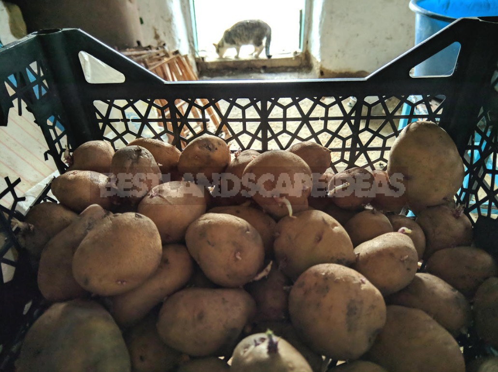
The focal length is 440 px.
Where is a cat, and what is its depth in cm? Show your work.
Position in the image: (246, 37)
Edge pixels: (212, 44), (271, 33)
Apparent size = √((271 − 212)² + (44 − 33)²) = 60 px
Real size ≈ 42.0 cm
Depth = focal length × real size / apparent size = 440 × 42.0 / 60 = 308.0 cm
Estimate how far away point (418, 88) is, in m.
1.288
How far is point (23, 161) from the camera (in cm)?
167.3
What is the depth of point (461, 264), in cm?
121.6
